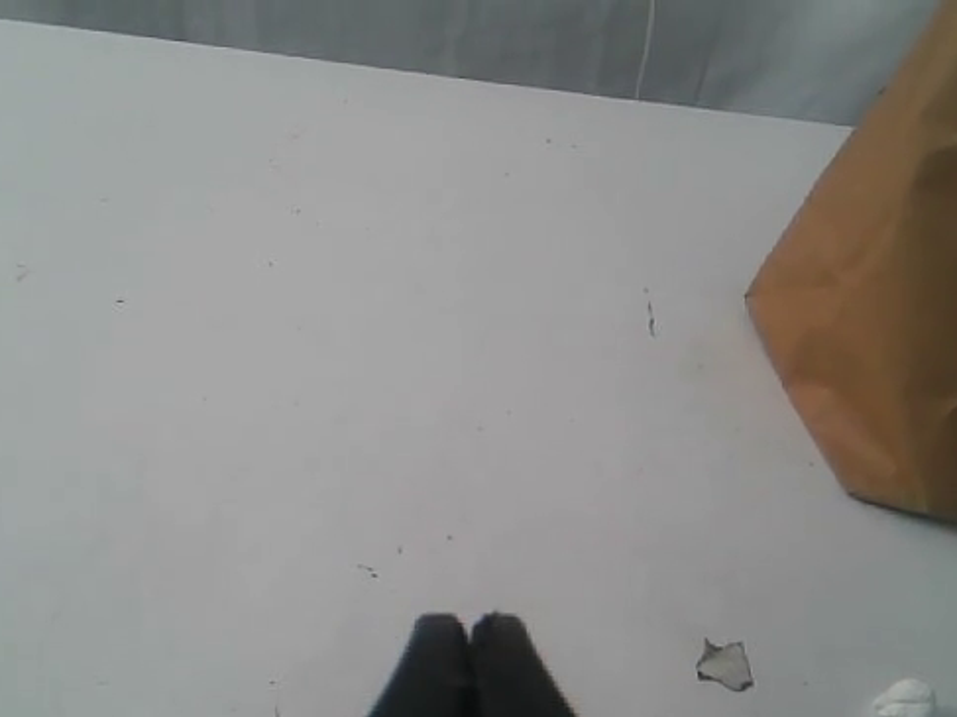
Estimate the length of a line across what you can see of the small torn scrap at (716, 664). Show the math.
True span ≈ 1.9 cm
Opposite edges: (698, 662), (749, 668)
Apparent span = √((749 - 698)² + (668 - 662)²) = 51 px
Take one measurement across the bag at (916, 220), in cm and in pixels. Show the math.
True span ≈ 19.1 cm
Opposite edges: (916, 46), (916, 511)
Apparent span = 511 - 46 = 465 px
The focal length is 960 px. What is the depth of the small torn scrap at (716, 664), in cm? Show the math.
Depth = focal length · true span / apparent span = 960 · 1.9 / 51 = 35.8 cm
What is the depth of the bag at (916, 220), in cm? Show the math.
Depth = focal length · true span / apparent span = 960 · 19.1 / 465 = 39.4 cm
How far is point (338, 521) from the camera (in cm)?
39.8
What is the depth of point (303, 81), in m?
0.671
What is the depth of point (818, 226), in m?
0.451
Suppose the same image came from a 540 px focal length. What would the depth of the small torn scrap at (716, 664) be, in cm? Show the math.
Depth = focal length · true span / apparent span = 540 · 1.9 / 51 = 20.1 cm
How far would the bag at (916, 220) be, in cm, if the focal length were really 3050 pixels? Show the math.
Depth = focal length · true span / apparent span = 3050 · 19.1 / 465 = 125.3 cm
